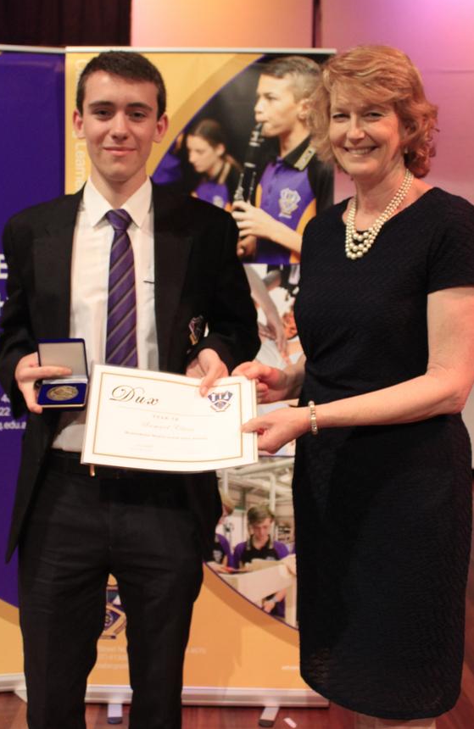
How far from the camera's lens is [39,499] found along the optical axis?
6.33ft

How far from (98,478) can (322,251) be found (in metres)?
0.71

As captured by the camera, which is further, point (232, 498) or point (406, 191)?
point (232, 498)

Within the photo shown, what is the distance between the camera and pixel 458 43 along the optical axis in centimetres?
621

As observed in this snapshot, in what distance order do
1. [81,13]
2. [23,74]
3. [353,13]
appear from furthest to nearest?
[81,13]
[353,13]
[23,74]

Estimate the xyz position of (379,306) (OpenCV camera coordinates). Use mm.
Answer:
(285, -116, 1667)

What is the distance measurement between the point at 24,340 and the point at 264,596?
1453 mm

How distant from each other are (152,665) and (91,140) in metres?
1.21

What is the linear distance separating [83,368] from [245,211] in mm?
1208

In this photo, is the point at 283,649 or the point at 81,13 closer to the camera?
the point at 283,649

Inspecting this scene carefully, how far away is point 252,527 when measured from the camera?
2967mm

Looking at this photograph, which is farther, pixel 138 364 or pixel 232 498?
pixel 232 498

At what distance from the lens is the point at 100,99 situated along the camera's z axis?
1.85 meters

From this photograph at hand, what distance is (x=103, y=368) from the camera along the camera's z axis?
1.78m

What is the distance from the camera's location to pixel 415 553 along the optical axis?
5.61 ft

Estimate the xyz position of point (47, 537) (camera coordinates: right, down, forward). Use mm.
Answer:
(-431, 393, 1906)

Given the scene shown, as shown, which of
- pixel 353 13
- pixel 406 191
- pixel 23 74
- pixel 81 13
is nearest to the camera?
pixel 406 191

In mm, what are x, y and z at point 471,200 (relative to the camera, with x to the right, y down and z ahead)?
(1767, -1239, 6280)

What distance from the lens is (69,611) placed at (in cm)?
191

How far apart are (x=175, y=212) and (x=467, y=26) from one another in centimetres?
504

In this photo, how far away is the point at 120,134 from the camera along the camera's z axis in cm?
183

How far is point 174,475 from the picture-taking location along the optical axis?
193 centimetres

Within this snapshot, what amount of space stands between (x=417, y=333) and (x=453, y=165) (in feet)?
16.8
